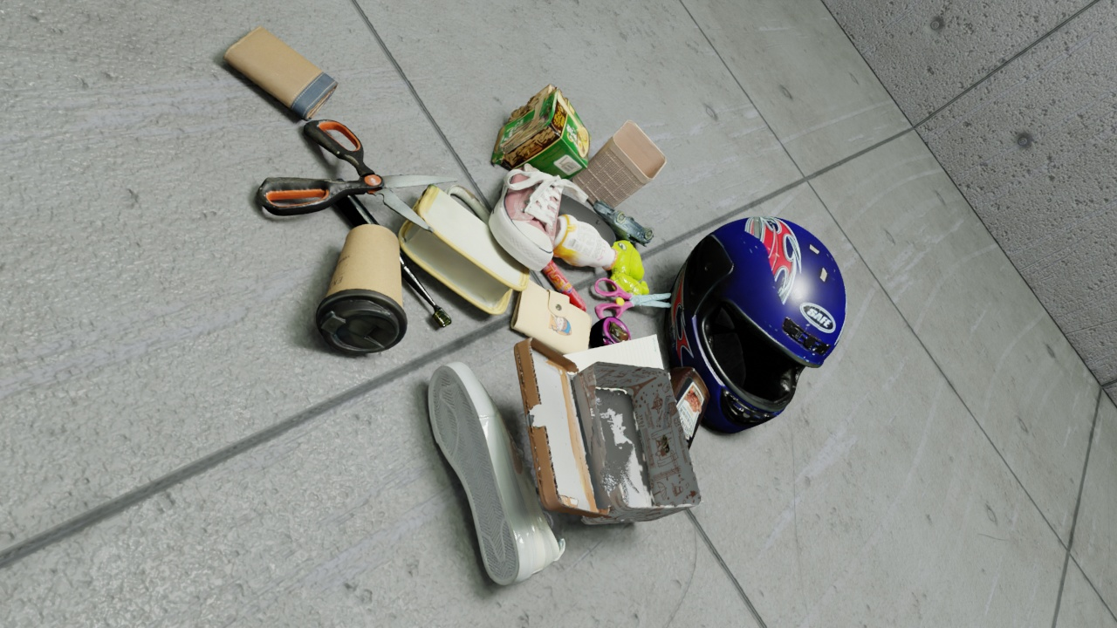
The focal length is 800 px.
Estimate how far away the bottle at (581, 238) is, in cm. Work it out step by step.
Edges: (557, 233), (615, 260)
True size across the view ≈ 9.2 cm
Size in pixels = √((615 − 557)² + (260 − 233)²) = 64 px
Distance from the camera = focal length × true size ÷ size in pixels = 800 × 9.2 ÷ 64 = 115.0 cm
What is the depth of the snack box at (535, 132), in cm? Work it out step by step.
Edges: (495, 141), (590, 141)
True size across the view ≈ 14.1 cm
Size in pixels = 590 − 495 = 95 px
Distance from the camera = focal length × true size ÷ size in pixels = 800 × 14.1 ÷ 95 = 118.7 cm
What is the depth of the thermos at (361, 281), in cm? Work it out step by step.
Edges: (361, 224), (361, 355)
True size across the view ≈ 14.0 cm
Size in pixels = 355 − 224 = 131 px
Distance from the camera = focal length × true size ÷ size in pixels = 800 × 14.0 ÷ 131 = 85.5 cm
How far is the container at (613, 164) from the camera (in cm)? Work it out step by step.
Edges: (649, 138), (590, 199)
True size across the view ≈ 13.3 cm
Size in pixels = √((649 − 590)² + (199 − 138)²) = 85 px
Distance from the camera = focal length × true size ÷ size in pixels = 800 × 13.3 ÷ 85 = 125.2 cm
